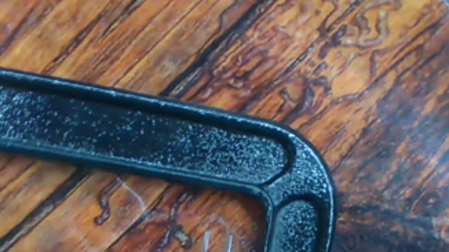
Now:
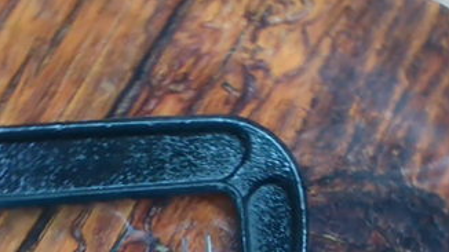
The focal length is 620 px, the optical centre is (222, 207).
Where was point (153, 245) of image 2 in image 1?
[174, 231]
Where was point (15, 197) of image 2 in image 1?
[54, 150]
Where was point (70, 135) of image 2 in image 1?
[123, 104]
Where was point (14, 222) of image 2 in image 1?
[46, 173]
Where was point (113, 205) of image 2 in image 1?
[146, 182]
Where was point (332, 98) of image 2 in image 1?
[383, 132]
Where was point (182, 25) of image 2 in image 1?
[256, 23]
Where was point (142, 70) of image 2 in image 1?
[206, 58]
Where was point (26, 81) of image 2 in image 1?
[92, 40]
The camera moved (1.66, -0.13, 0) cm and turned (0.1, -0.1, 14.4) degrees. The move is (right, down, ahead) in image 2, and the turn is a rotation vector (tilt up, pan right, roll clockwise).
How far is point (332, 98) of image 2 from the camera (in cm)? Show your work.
Same point in image 1: (383, 132)
Lens distortion: small
With the camera's turn undone = (383, 132) rotated by (-0.1, 0.1, -14.4) degrees = (361, 95)
Parallax in x = 361 − 332 = 29 px
Pixels from centre = 361 − 222 = 139 px
Depth = (focal length × move right − pixels from centre × move ahead) / parallax = (620 × 1.66 − 139 × 0) / 29 = (1029.2 − 0) / 29 = 1029.2 / 29 = 35.5 cm
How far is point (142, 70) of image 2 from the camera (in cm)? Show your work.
Same point in image 1: (206, 58)
Lens distortion: small
With the camera's turn undone = (206, 58) rotated by (-0.1, 0.1, -14.4) degrees = (171, 68)
Parallax in x = 171 − 142 = 29 px
Pixels from centre = 171 − 222 = -51 px
Depth = (focal length × move right − pixels from centre × move ahead) / parallax = (620 × 1.66 − (-51) × 0) / 29 = (1029.2 − 0) / 29 = 1029.2 / 29 = 35.5 cm
